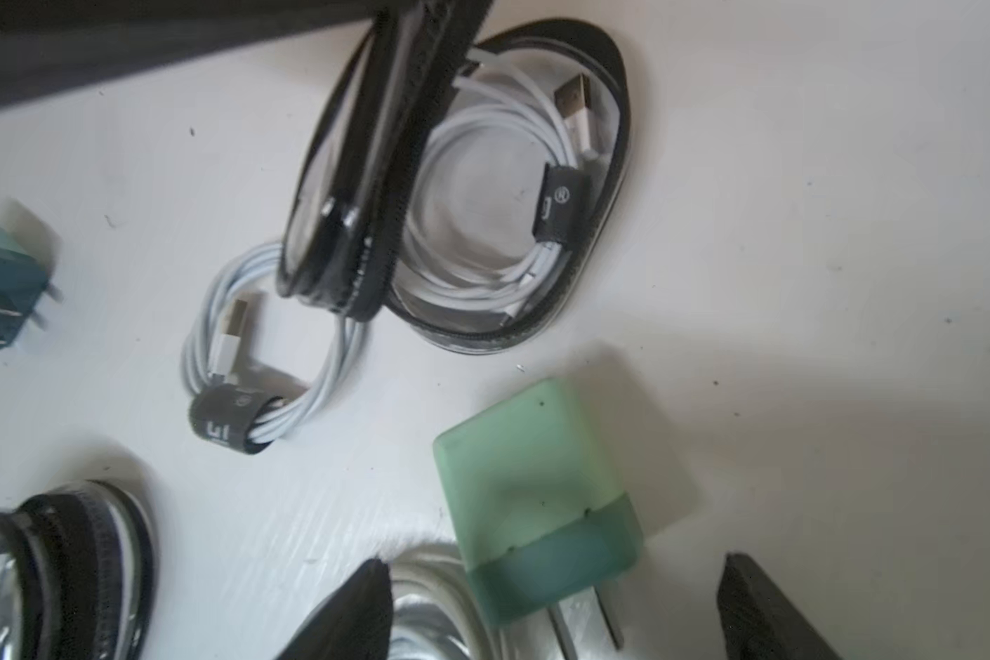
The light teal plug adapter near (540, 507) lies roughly 2.0 centimetres from the fingertips.
